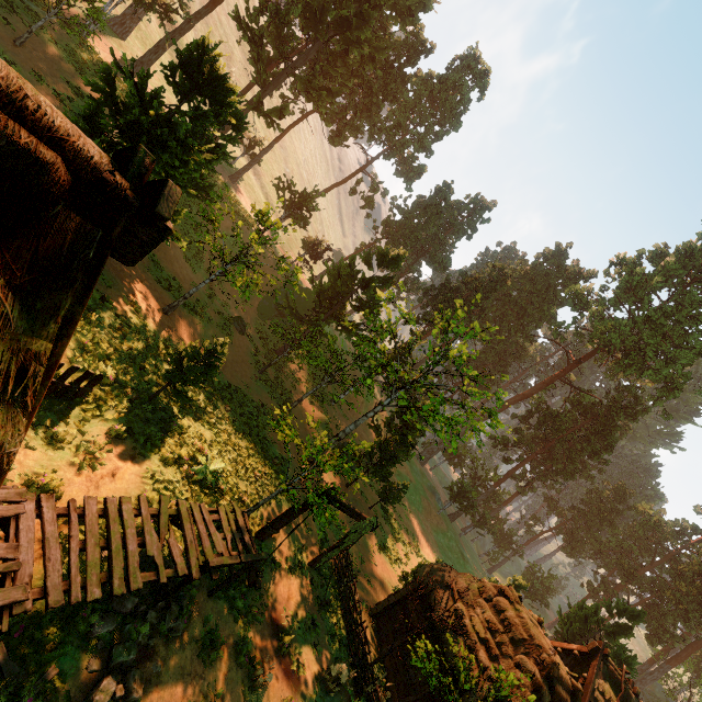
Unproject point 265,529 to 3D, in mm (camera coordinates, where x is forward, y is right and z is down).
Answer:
(13352, -3234, 6780)

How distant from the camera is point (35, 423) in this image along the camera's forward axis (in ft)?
29.6

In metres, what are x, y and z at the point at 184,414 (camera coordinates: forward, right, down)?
(14.28, -6.76, 2.57)

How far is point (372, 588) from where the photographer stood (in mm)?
19562

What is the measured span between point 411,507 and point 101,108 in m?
39.3

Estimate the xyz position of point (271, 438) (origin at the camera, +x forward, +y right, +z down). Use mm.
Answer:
(20125, -4560, 5000)

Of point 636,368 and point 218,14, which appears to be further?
point 218,14

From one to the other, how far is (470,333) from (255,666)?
18732mm

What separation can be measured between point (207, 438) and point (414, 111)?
141ft

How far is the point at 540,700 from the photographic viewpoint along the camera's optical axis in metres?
13.1

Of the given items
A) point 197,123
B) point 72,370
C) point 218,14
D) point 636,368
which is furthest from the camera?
point 218,14

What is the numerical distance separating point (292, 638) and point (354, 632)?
371cm

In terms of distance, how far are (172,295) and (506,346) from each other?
161 ft

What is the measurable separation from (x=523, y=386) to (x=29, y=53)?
249 feet

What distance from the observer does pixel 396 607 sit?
1733cm

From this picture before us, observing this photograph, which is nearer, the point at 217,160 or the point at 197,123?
the point at 197,123

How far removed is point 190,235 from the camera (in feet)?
84.0

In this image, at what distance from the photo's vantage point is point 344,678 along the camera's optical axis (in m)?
11.8

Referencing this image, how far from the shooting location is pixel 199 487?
1195 cm

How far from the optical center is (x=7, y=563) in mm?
5277

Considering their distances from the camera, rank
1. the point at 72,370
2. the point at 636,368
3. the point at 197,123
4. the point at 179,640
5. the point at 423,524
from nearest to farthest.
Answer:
the point at 179,640, the point at 72,370, the point at 197,123, the point at 423,524, the point at 636,368

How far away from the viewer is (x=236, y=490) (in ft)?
45.2

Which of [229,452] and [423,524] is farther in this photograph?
[423,524]
